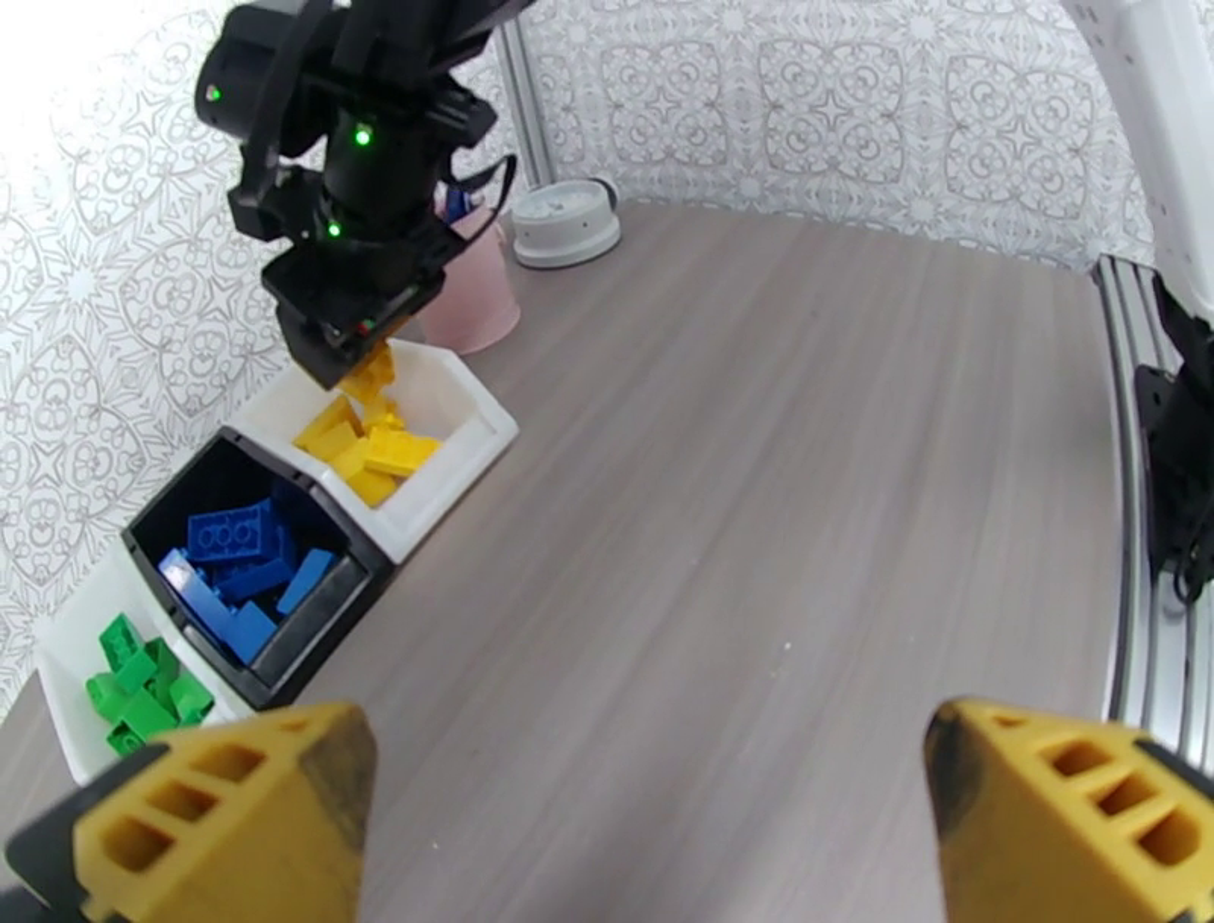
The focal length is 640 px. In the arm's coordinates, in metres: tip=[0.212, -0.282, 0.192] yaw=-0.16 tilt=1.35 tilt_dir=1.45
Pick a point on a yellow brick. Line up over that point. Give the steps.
Yellow brick: pixel (398, 453)
Going straight down, the gripper lands at: (713, 895)
Gap right in the image ≈ -0.184 m
Gap up in the image ≈ 0.261 m
Image right, in the arm's axes = (cos(yaw), sin(yaw)) = (cos(-0.16), sin(-0.16)) = (0.987, -0.159)
Image up, in the arm's axes = (-sin(yaw), cos(yaw)) = (0.159, 0.987)
Move = gap right × image right + gap up × image up = -0.184 × (0.987, -0.159) + 0.261 × (0.159, 0.987) = (-0.140, 0.287) m
Goal = tip + move = (0.212, -0.282) + (-0.140, 0.287) = (0.072, 0.005) m
Length of the move = √((-0.140)² + 0.287²) = 0.319 m
Lined up already (within 0.02 m)? 0.319 ≥ 0.02, so no
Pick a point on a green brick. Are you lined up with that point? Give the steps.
Green brick: pixel (123, 648)
Going straight down, the gripper lands at: (713, 895)
Gap right in the image ≈ -0.362 m
Gap up in the image ≈ 0.090 m
Image right, in the arm's axes = (cos(yaw), sin(yaw)) = (cos(-0.16), sin(-0.16)) = (0.987, -0.159)
Image up, in the arm's axes = (-sin(yaw), cos(yaw)) = (0.159, 0.987)
Move = gap right × image right + gap up × image up = -0.362 × (0.987, -0.159) + 0.090 × (0.159, 0.987) = (-0.343, 0.146) m
Goal = tip + move = (0.212, -0.282) + (-0.343, 0.146) = (-0.131, -0.136) m
Length of the move = √((-0.343)² + 0.146²) = 0.373 m
Lined up (within 0.02 m)? 0.373 ≥ 0.02, so no
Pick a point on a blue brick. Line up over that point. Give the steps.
Blue brick: pixel (242, 533)
Going straight down, the gripper lands at: (713, 895)
Gap right in the image ≈ -0.284 m
Gap up in the image ≈ 0.188 m
Image right, in the arm's axes = (cos(yaw), sin(yaw)) = (cos(-0.16), sin(-0.16)) = (0.987, -0.159)
Image up, in the arm's axes = (-sin(yaw), cos(yaw)) = (0.159, 0.987)
Move = gap right × image right + gap up × image up = -0.284 × (0.987, -0.159) + 0.188 × (0.159, 0.987) = (-0.250, 0.231) m
Goal = tip + move = (0.212, -0.282) + (-0.250, 0.231) = (-0.038, -0.051) m
Length of the move = √((-0.250)² + 0.231²) = 0.340 m
Lined up already (within 0.02 m)? 0.340 ≥ 0.02, so no
